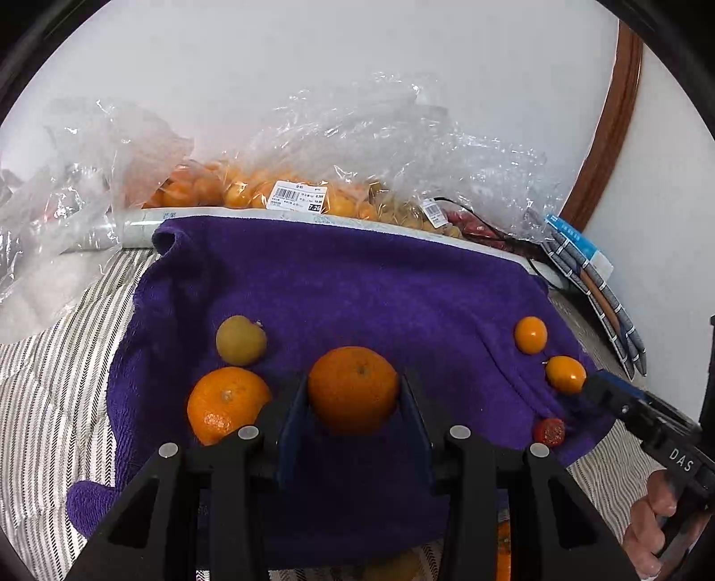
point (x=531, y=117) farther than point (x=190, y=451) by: 0.257 m
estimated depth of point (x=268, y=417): 0.084 m
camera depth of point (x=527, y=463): 0.060 m
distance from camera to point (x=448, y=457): 0.070 m
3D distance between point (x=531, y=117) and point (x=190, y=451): 0.599 m
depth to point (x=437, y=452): 0.070 m
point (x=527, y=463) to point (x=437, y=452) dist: 0.029 m
